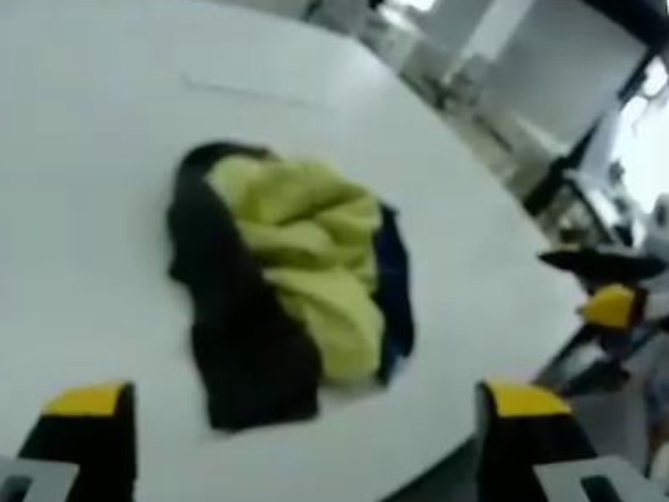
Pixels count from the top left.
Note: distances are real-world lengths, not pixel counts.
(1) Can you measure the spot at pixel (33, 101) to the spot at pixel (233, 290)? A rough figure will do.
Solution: 36 cm.
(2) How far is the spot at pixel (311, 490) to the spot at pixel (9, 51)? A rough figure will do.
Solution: 69 cm.
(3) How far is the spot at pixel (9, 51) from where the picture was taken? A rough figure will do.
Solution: 34 cm.
